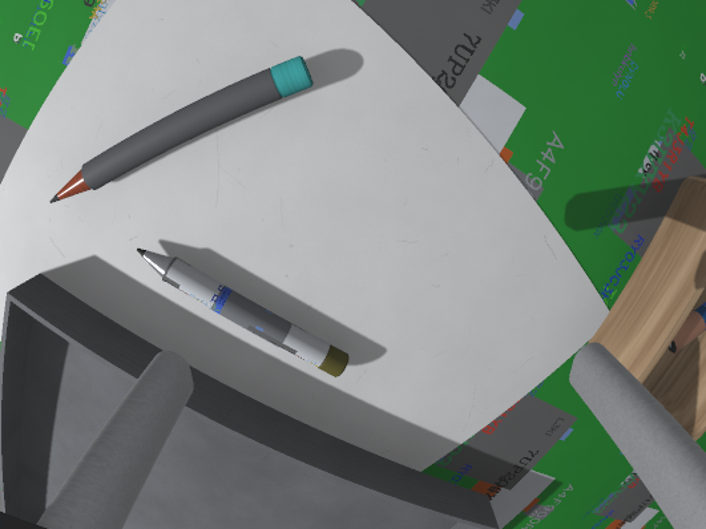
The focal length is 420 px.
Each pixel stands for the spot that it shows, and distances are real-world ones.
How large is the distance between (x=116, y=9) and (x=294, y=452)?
0.23 meters

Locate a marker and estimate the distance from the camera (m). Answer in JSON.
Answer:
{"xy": [247, 314], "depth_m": 0.177}

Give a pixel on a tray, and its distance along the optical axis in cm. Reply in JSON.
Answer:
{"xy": [678, 287], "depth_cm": 15.3}

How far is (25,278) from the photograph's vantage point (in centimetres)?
18.3

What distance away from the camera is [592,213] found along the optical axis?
7.01 inches

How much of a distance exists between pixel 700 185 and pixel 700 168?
0.02 metres

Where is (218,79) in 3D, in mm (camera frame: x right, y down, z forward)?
(-56, -78, 158)

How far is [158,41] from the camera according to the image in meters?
0.15

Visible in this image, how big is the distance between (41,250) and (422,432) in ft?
0.75

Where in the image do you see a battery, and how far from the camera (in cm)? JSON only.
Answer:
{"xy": [701, 320], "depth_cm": 18.1}

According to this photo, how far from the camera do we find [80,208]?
0.566 feet

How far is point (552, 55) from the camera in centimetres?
15.6

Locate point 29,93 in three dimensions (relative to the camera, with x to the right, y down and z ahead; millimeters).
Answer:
(-161, -87, 154)

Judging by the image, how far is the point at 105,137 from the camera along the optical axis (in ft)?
0.54

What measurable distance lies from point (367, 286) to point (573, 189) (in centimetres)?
10.7

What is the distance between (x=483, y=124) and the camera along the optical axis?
0.17 meters

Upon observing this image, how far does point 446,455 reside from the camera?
220 mm
